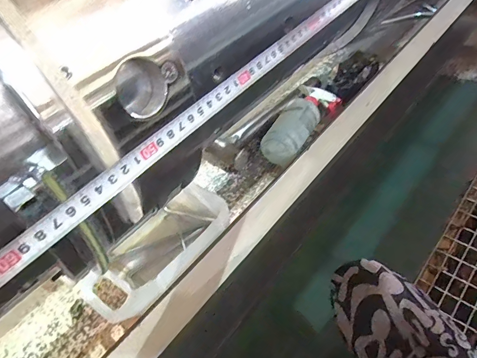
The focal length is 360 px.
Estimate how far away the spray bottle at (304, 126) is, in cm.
70.2
